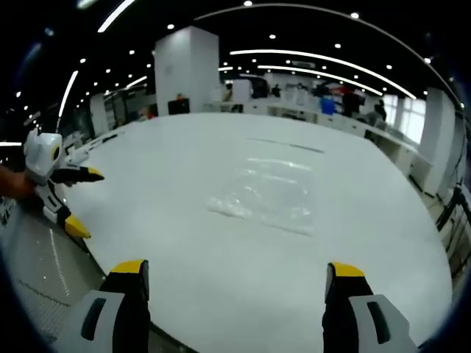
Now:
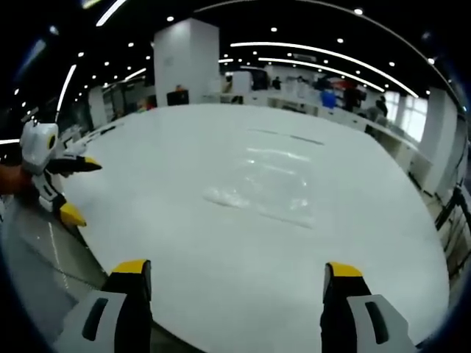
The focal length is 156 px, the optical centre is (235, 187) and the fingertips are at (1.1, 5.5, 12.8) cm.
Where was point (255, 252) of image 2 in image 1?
[257, 261]
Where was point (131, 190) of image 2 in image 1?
[132, 199]
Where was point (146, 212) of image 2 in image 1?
[147, 221]
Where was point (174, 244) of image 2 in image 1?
[174, 253]
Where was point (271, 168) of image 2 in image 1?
[273, 178]
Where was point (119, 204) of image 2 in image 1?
[121, 213]
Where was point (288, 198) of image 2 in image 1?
[290, 206]
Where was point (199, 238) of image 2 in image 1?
[201, 248]
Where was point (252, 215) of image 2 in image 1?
[254, 225]
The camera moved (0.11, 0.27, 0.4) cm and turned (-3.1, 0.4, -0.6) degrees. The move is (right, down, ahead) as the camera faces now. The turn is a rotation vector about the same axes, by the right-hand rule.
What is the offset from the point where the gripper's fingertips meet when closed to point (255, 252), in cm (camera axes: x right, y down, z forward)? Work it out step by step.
Same point in image 1: (257, 261)
Lens distortion: small
With the camera's turn undone = (257, 261) rotated by (3.1, -0.4, 0.6) degrees = (255, 251)
Shift in y = 251 − 252 = -1 px, too small to triangulate
Depth ≈ 17.6 cm
Right of the camera ≈ 2.3 cm
Down from the camera ≈ 7.9 cm
Offset = (right, down, depth) − fingertips = (2.3, 7.9, 17.6) − (1.1, 5.5, 12.8) = (1.2, 2.4, 4.8) cm
If I closed now, would that point be between the fingertips? no
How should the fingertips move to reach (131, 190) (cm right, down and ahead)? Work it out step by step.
Same point in image 1: (132, 199)
Lens distortion: too large to triangulate
Depth ≈ 26.3 cm
Right of the camera ≈ -20.9 cm
Down from the camera ≈ 0.6 cm
Offset = (right, down, depth) − fingertips = (-20.9, 0.6, 26.3) − (1.1, 5.5, 12.8) = (-22.0, -4.9, 13.5) cm
If I closed now, would that point be between the fingertips? no
